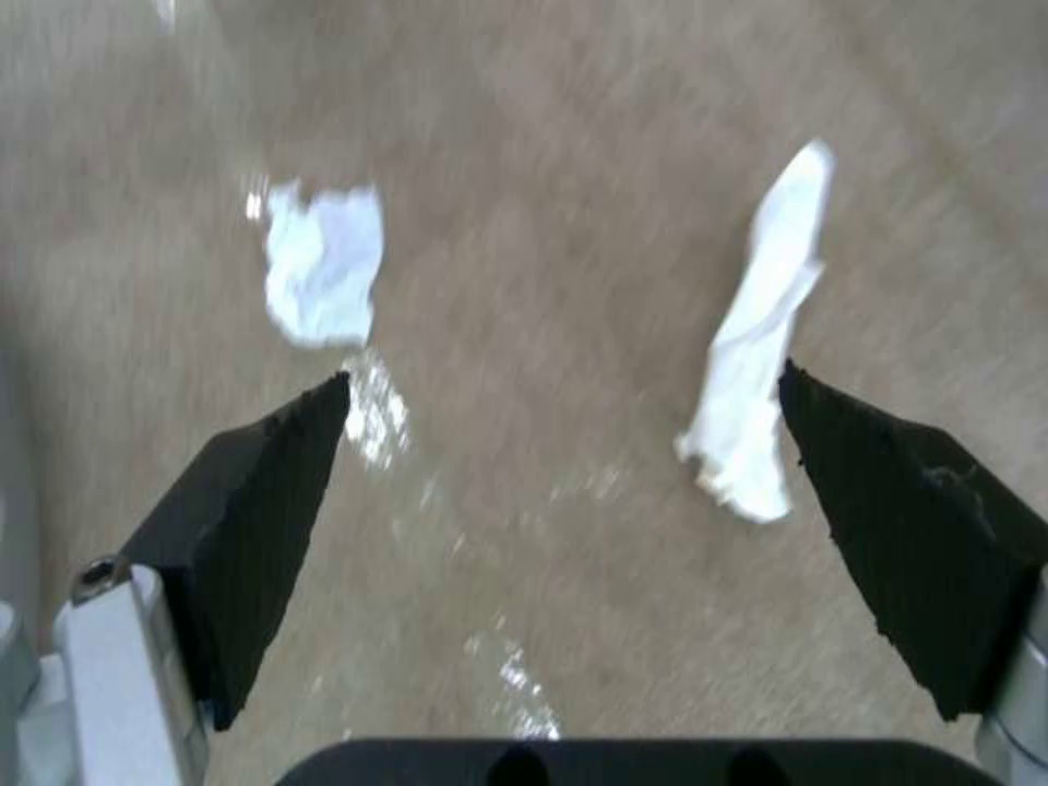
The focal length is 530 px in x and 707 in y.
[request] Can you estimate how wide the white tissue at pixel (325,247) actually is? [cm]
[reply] 8.4
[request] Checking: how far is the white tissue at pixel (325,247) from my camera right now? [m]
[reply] 0.412
